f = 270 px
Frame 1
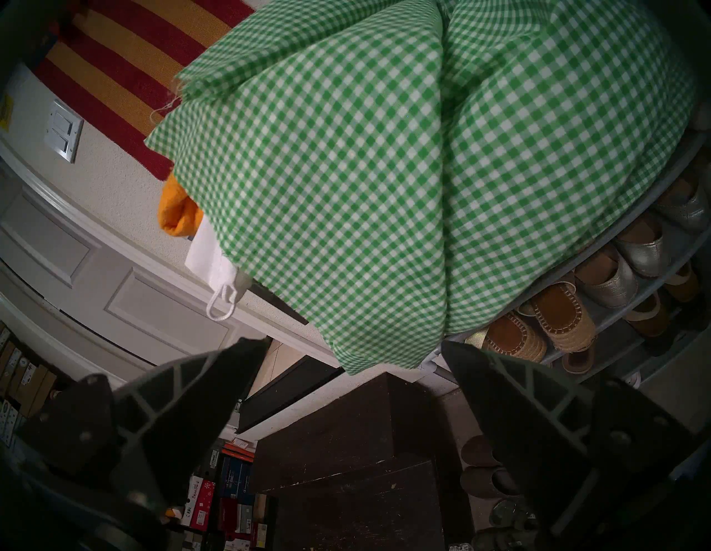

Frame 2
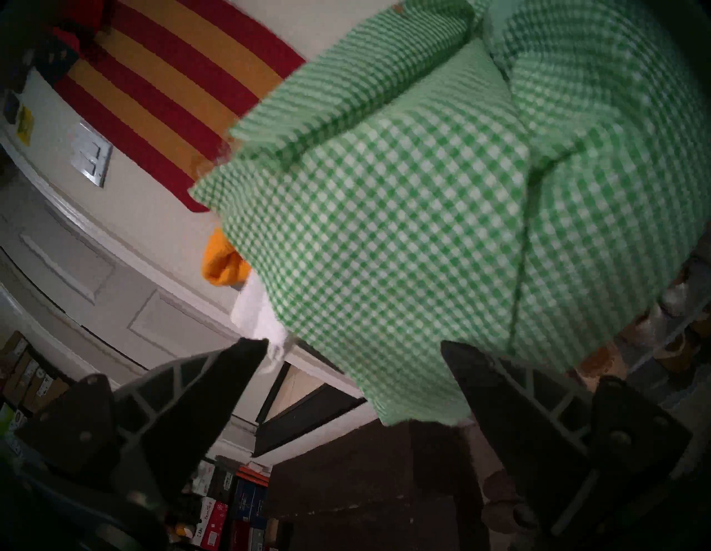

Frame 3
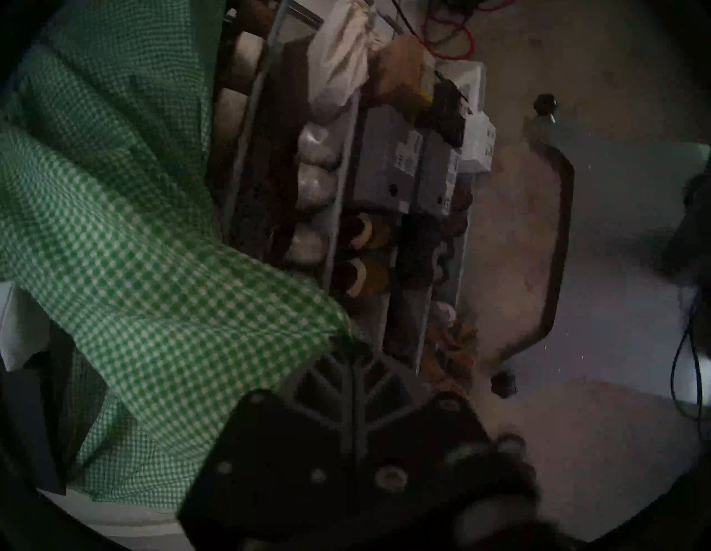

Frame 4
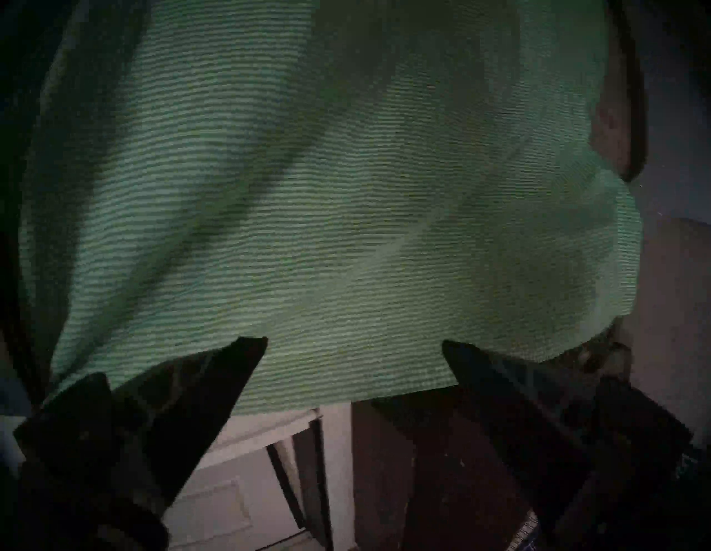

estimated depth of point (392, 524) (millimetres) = 733
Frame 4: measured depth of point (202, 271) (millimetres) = 232
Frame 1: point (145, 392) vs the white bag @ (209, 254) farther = white bag @ (209, 254)
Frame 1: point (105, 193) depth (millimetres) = 512
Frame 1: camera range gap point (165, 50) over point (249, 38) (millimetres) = 227
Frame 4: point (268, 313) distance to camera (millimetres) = 251
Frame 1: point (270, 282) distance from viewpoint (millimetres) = 163
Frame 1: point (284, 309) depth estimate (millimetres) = 231
